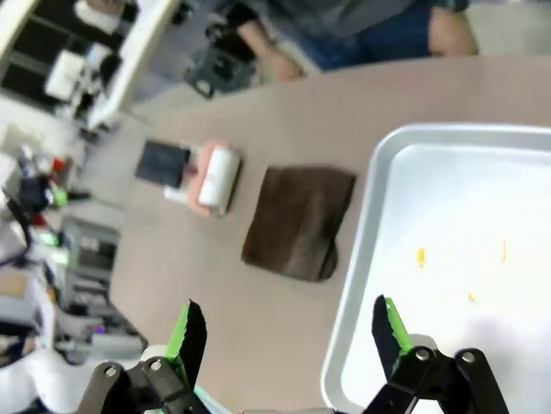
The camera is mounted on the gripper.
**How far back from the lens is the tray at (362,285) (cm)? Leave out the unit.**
35.4

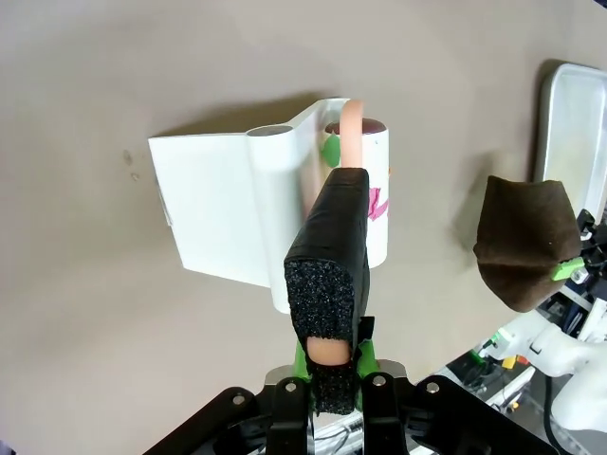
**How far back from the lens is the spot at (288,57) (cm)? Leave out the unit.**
22.0

